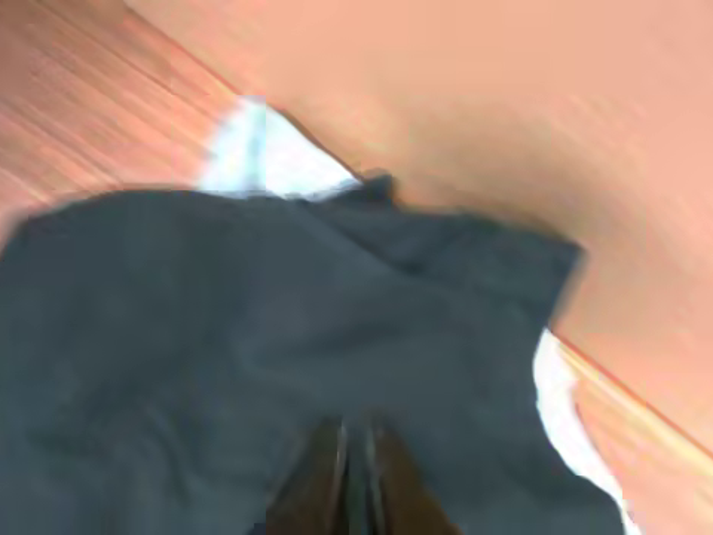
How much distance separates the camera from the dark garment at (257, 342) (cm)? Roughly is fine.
The camera is 26cm from the dark garment at (257, 342).

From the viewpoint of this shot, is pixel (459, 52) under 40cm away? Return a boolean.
True

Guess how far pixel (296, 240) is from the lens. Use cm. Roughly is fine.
Depth: 27cm.

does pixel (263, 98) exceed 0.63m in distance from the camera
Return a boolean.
False

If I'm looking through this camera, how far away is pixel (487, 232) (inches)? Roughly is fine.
Approximately 11in.

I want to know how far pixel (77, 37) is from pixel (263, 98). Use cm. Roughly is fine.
approx 12cm

